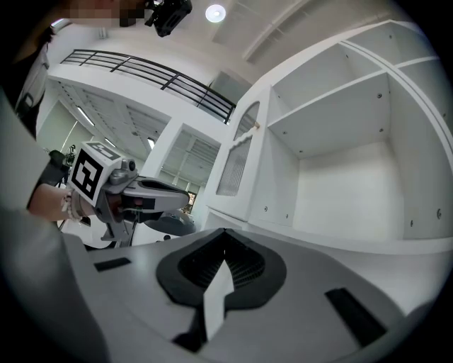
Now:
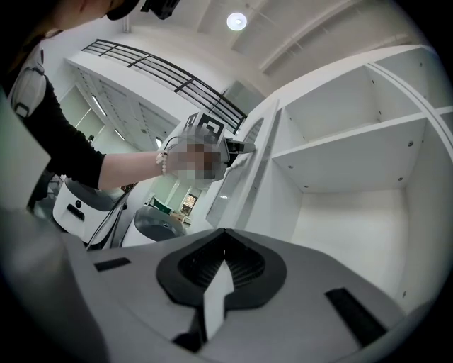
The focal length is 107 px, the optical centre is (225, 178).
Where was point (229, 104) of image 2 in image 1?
[217, 95]
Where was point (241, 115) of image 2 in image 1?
[230, 104]
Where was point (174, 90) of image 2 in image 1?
[161, 88]
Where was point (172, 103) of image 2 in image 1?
[161, 100]
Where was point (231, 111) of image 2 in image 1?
[220, 102]
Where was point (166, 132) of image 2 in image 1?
[157, 131]
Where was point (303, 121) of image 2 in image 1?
[290, 98]
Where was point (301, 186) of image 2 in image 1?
[297, 151]
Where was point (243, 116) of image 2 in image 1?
[232, 105]
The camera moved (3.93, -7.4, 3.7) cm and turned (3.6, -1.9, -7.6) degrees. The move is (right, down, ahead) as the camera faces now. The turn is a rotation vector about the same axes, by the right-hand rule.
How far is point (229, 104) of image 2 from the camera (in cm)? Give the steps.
Same point in image 1: (217, 95)
Lens distortion: too large to triangulate
Depth by eye ~ 229.4 cm
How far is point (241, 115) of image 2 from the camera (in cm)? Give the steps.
Same point in image 1: (230, 104)
Lens distortion: too large to triangulate
Depth by eye ~ 240.5 cm
